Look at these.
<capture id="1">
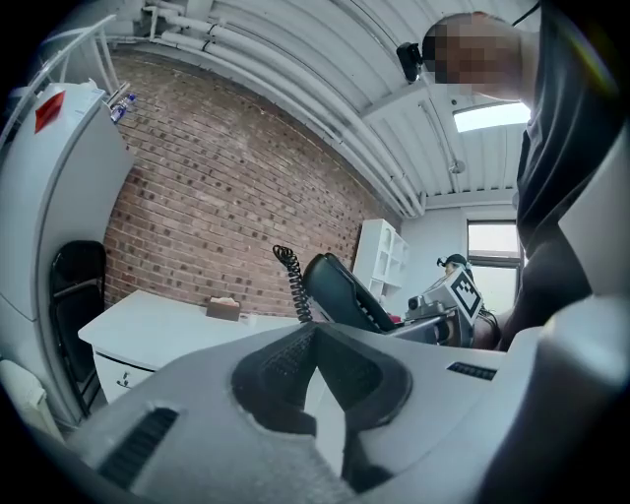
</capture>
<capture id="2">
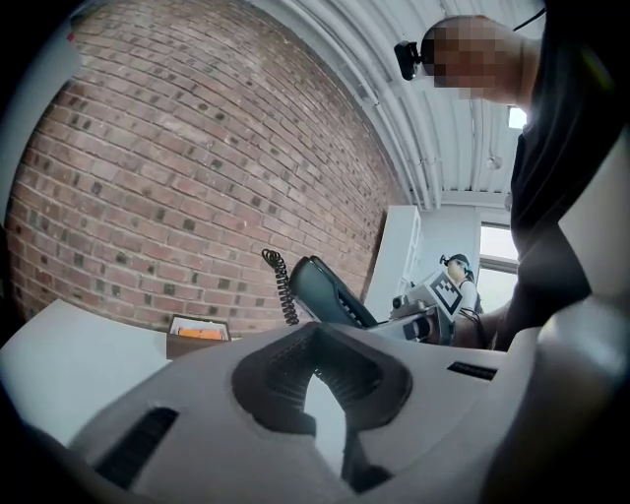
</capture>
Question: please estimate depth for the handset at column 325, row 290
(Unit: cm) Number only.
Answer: 17

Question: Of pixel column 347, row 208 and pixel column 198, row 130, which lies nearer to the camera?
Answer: pixel column 198, row 130

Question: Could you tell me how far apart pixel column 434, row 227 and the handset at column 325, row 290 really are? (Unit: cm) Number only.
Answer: 268

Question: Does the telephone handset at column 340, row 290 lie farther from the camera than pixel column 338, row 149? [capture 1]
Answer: No

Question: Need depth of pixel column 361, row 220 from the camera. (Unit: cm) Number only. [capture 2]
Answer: 115

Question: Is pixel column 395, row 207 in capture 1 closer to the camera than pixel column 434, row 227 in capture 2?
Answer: No

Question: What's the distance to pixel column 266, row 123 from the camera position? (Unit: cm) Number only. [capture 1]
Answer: 106

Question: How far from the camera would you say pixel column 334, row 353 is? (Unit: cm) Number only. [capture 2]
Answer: 8

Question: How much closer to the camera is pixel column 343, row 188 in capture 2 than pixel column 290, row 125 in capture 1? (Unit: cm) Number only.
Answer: 27

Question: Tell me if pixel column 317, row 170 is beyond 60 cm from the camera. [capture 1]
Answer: Yes

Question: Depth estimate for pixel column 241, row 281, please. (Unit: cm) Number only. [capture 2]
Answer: 58

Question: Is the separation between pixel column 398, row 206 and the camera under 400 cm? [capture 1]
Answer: Yes

